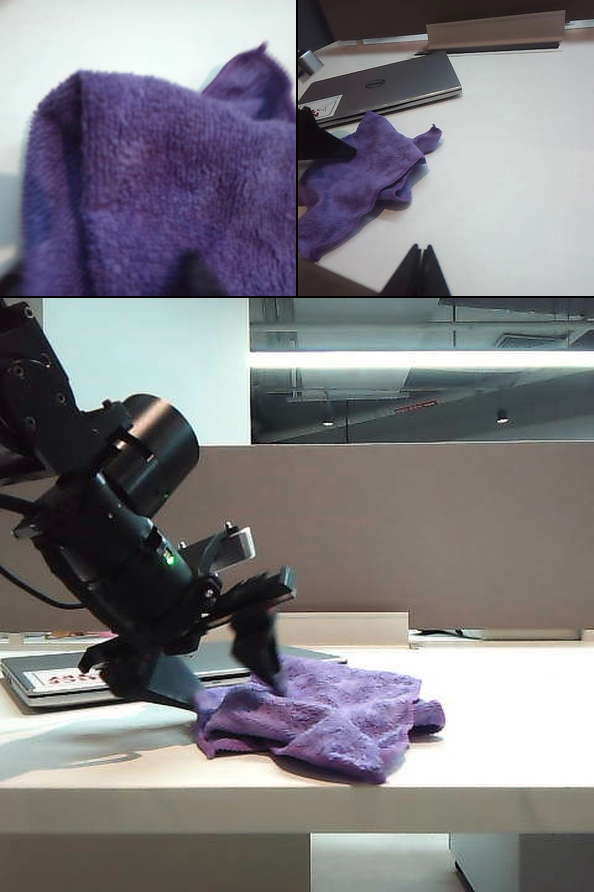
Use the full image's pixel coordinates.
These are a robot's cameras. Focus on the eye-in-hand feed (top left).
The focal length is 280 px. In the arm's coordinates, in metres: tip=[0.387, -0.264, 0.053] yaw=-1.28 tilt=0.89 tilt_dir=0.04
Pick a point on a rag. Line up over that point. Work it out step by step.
Rag: at (170, 173)
Spot straight below the gripper: (110, 260)
Error right in the picture ≈ 0.018 m
Error up in the picture ≈ 0.029 m
Picture right, in the arm's axes = (cos(yaw), sin(yaw)) = (cos(-1.28), sin(-1.28)) = (0.287, -0.958)
Picture up, in the arm's axes = (-sin(yaw), cos(yaw)) = (0.958, 0.287)
Move = error right × picture right + error up × picture up = 0.018 × (0.287, -0.958) + 0.029 × (0.958, 0.287) = (0.033, -0.009) m
Target = tip + move = (0.387, -0.264) + (0.033, -0.009) = (0.420, -0.273) m
Distance to move = √(0.033² + (-0.009)²) = 0.034 m
Already lined up (within 0.02 m)? 0.034 ≥ 0.02, so no
